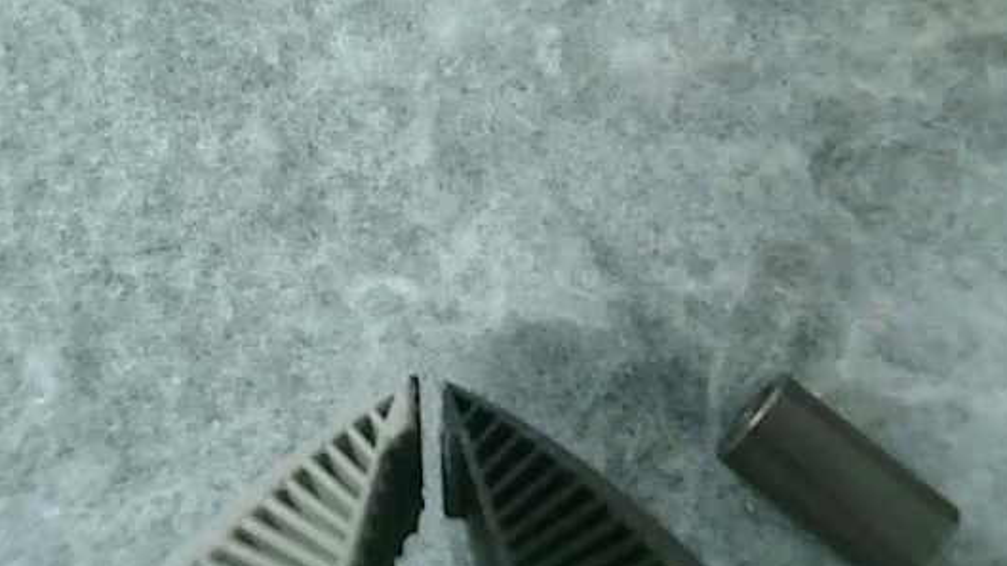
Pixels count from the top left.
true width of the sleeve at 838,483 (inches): 0.6
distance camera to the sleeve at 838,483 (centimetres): 12.6
